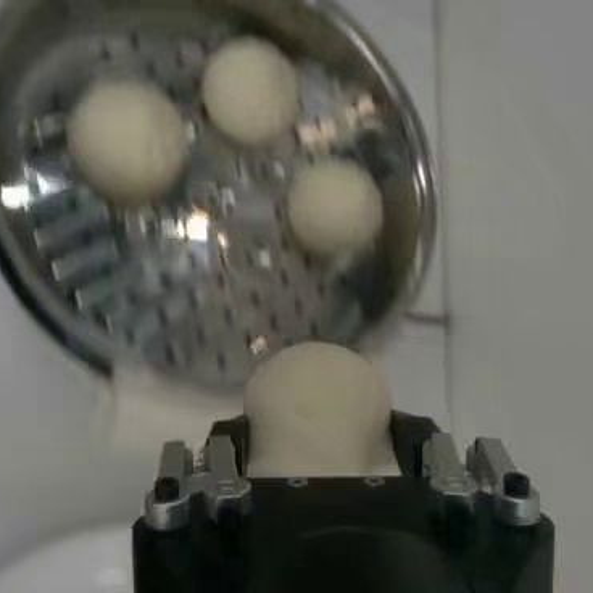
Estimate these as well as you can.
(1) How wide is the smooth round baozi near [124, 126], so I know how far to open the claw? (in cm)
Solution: 7.6 cm
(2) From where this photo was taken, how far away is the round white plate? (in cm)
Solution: 41.8 cm
